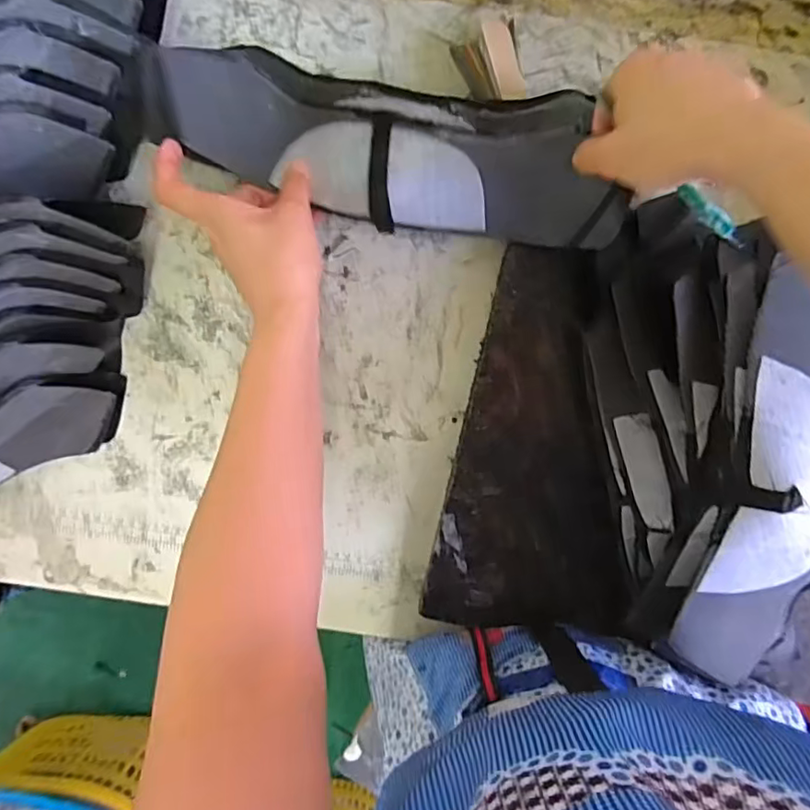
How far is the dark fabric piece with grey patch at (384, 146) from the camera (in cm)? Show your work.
Edges: (142, 119), (620, 190)
Physical span ~ 33.9 cm
Apparent span = sqrt((620 - 142)**2 + (190 - 119)**2) = 483 px
Focal length ~ 570 px
Distance = focal length * physical span / apparent span = 570 * 33.9 / 483 = 40.0 cm
